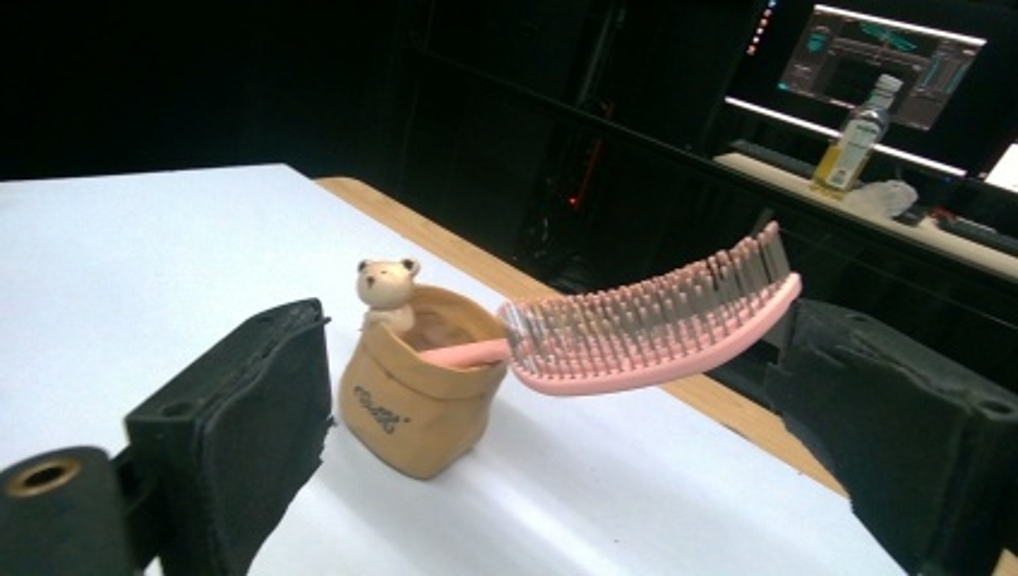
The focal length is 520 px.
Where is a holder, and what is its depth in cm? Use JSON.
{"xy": [421, 385], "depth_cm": 24.4}
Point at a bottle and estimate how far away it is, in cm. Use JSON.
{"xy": [855, 145], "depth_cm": 105.9}
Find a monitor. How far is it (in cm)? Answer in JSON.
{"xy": [887, 56], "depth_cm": 124.3}
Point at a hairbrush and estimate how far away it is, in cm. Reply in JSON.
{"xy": [654, 330], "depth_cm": 19.7}
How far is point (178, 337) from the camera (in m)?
0.316
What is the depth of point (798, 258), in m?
1.566
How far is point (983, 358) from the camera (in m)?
1.356
